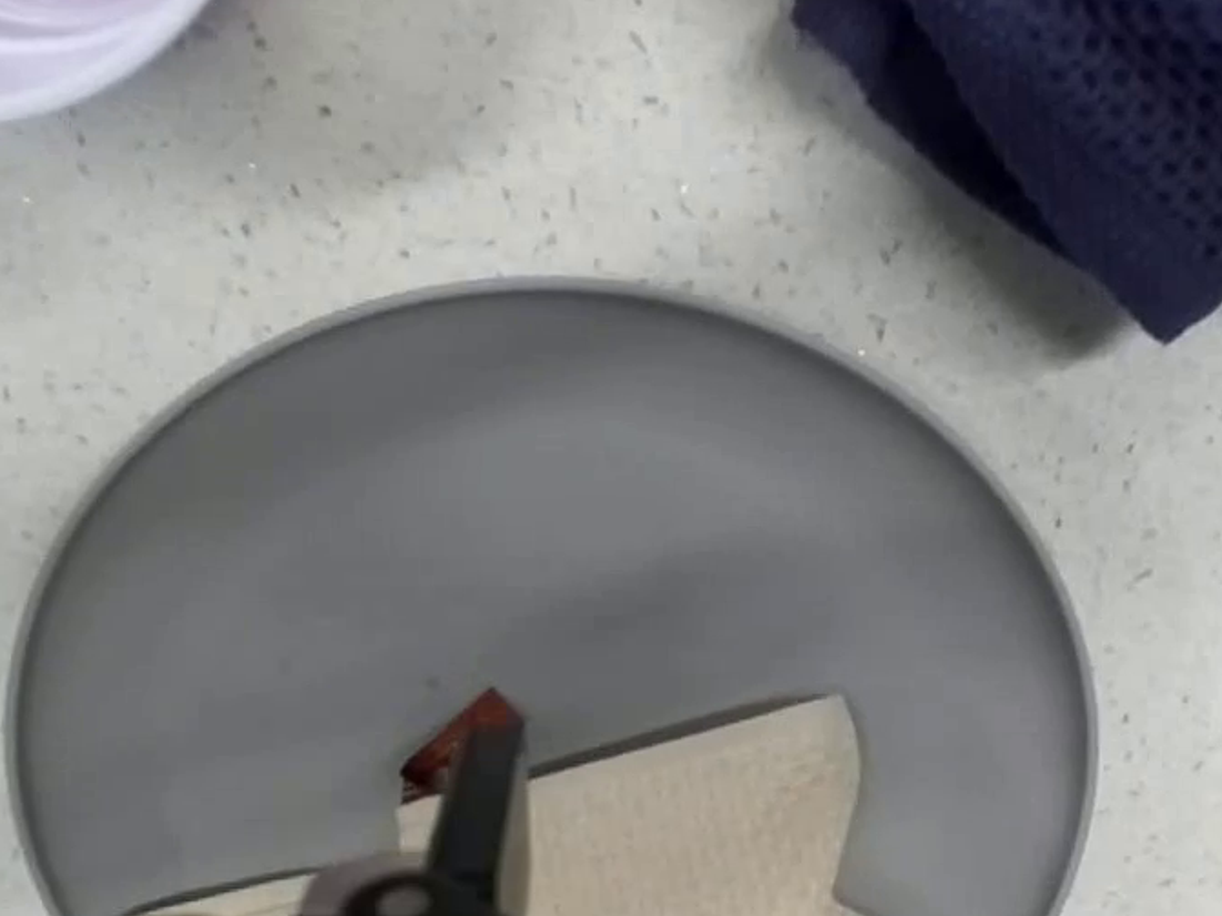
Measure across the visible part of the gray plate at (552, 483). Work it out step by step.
Physical size ≈ 24.2 cm
Edge pixels: (33, 591), (1081, 662)
Size in the image = sqrt((1081 - 33)^2 + (662 - 591)^2) = 1050 px
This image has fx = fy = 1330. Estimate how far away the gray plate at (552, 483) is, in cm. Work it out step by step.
Distance = focal length * physical size / size in the image = 1330 * 24.2 / 1050 = 30.7 cm
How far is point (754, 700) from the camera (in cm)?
33.1
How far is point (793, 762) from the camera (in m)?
0.313
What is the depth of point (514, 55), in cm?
26.7
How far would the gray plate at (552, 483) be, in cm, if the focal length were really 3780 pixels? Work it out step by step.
Distance = focal length * physical size / size in the image = 3780 * 24.2 / 1050 = 87.1 cm
